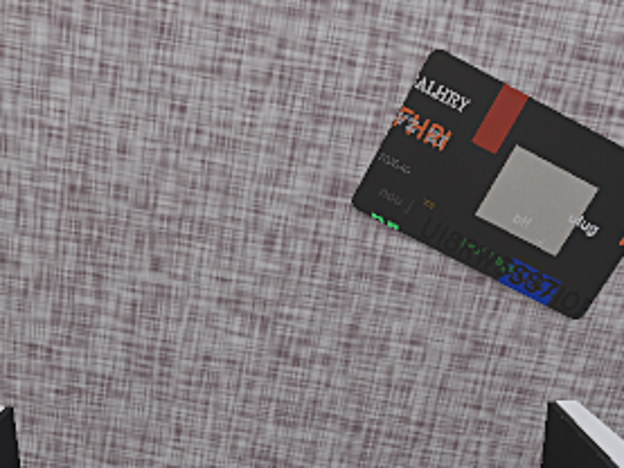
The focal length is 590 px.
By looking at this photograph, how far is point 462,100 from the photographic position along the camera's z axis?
0.183 meters

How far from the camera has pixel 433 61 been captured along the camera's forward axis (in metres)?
0.181

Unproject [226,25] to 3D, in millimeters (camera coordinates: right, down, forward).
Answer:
(-26, -62, 178)

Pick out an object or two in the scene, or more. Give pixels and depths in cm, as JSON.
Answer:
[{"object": "card", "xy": [510, 185], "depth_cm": 18.9}]

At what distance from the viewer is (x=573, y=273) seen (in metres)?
0.195

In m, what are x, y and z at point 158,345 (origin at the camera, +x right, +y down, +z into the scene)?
(-0.052, 0.038, 0.198)

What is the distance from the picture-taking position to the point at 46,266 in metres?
0.191

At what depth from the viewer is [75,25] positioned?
0.177 meters

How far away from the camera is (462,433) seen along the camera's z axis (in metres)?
0.206

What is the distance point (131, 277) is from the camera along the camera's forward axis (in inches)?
7.59

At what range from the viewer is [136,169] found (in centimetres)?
18.6
